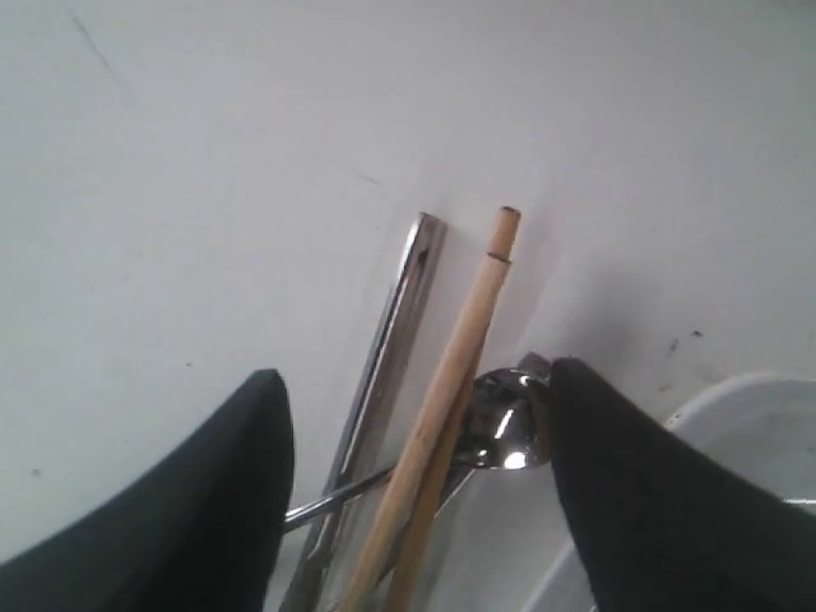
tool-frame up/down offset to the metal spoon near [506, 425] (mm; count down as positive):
33
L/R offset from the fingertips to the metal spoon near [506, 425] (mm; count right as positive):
30
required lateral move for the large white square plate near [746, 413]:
right
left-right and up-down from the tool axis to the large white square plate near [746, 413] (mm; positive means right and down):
(102, 32)
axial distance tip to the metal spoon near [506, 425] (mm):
55
